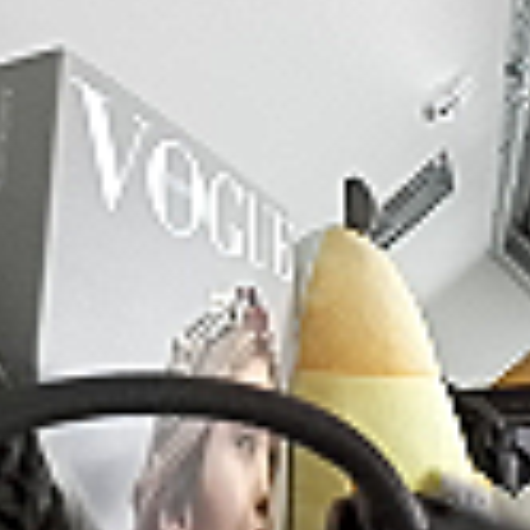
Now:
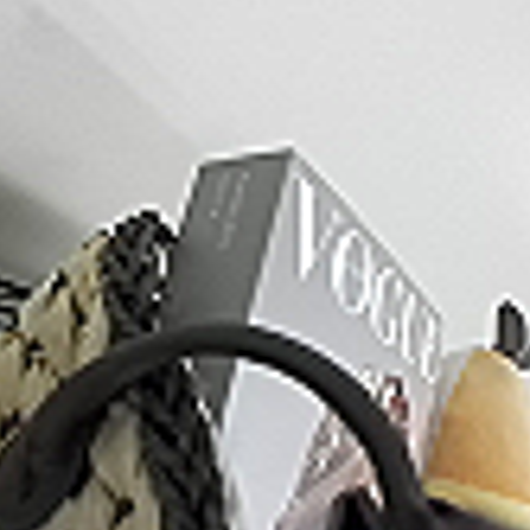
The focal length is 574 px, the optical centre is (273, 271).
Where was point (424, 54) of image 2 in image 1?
out of view
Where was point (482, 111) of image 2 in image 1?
out of view
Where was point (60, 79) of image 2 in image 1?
out of view
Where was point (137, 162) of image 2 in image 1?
out of view
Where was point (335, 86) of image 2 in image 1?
out of view
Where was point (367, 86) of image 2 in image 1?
out of view
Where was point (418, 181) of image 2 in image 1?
out of view
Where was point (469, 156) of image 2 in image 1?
out of view
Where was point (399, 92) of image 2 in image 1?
out of view
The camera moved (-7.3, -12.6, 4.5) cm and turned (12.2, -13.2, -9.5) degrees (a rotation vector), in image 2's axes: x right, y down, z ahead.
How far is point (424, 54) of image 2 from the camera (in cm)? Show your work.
Same point in image 1: out of view, so can't triangulate
Depth by eye ≈ 49.3 cm
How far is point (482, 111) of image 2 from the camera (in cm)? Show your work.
Same point in image 1: out of view, so can't triangulate
Depth by eye ≈ 56.8 cm
